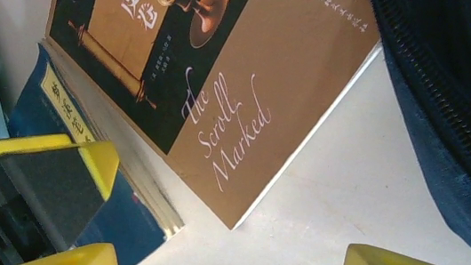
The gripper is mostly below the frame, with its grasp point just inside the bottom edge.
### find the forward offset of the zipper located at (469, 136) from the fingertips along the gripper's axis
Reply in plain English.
0.011 m or so.

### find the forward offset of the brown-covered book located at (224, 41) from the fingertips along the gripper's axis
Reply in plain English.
0.119 m or so.

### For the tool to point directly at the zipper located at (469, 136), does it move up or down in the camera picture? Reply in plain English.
It has to go up to point at the zipper located at (469, 136).

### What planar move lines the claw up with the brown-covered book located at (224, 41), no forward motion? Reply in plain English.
0.003 m left and 0.035 m up, then it's aligned.

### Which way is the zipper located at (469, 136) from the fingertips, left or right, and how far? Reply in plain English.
My estimate is 0.061 m right.

